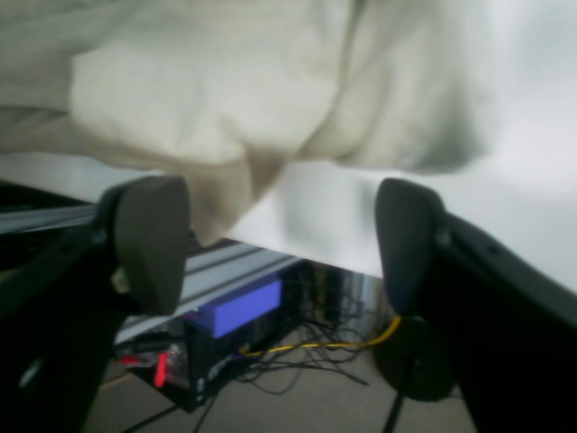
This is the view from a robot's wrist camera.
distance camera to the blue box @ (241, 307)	15.9 inches
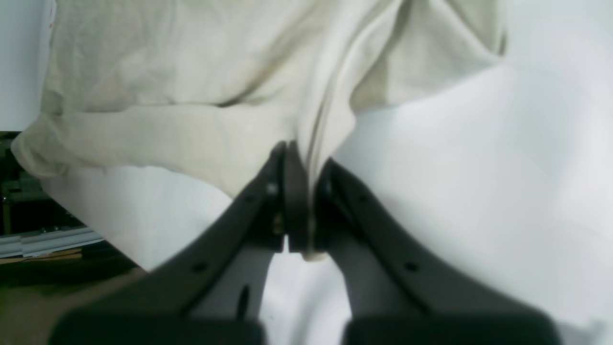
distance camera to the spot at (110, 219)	14.6 inches
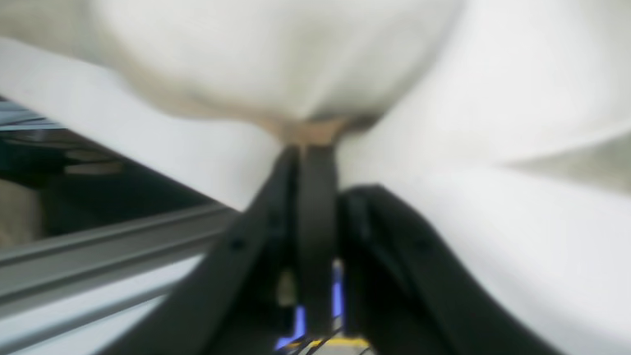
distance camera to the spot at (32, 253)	9.7 inches
